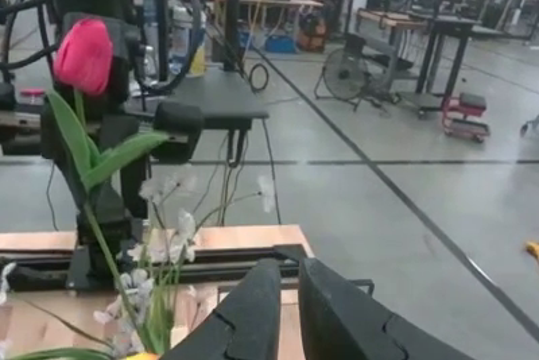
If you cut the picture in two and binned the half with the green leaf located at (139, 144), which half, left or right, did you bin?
left
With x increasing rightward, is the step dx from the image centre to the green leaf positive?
no
